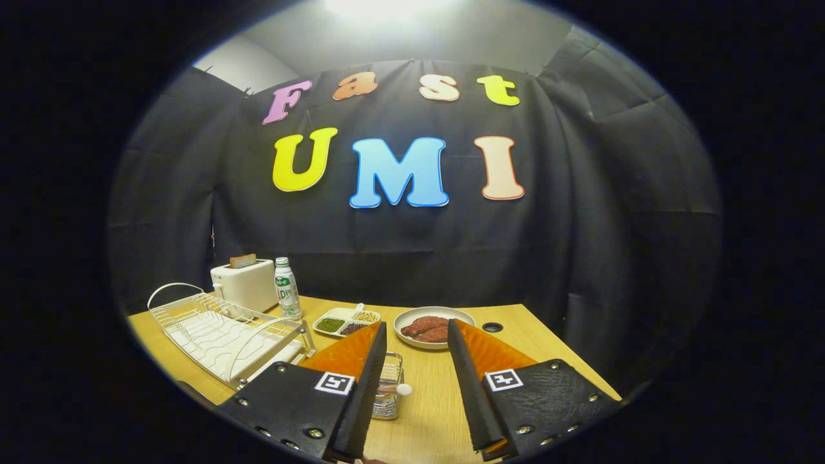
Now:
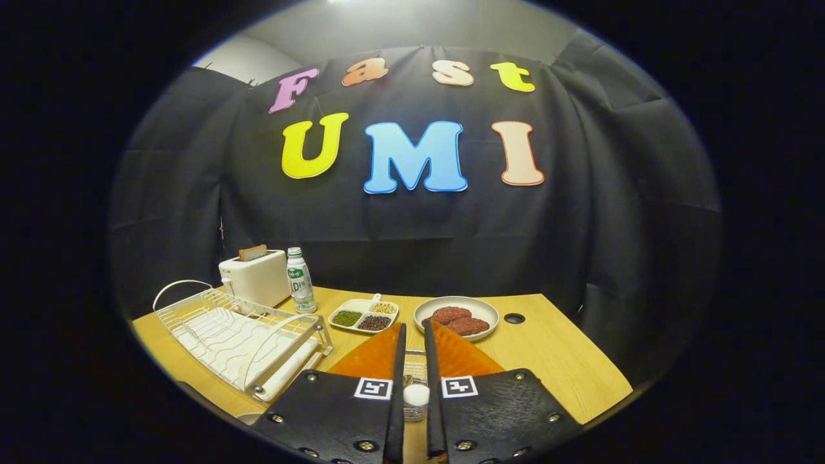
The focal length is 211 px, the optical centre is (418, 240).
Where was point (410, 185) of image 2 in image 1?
[393, 201]
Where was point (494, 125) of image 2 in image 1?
[476, 140]
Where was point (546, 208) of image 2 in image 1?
[526, 221]
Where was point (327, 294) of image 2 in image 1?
[313, 302]
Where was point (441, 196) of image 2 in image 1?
[423, 211]
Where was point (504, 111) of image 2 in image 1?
[487, 125]
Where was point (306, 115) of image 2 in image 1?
[297, 128]
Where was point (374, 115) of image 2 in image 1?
[361, 130]
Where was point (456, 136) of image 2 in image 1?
[439, 152]
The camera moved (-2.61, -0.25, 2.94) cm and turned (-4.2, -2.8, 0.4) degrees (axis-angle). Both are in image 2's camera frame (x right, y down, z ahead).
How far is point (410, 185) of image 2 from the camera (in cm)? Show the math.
Same point in image 1: (393, 201)
Lens distortion: too large to triangulate
Depth by eye ≈ 69.9 cm
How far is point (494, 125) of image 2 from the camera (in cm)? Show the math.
Same point in image 1: (476, 140)
Lens distortion: too large to triangulate
Depth by eye ≈ 65.3 cm
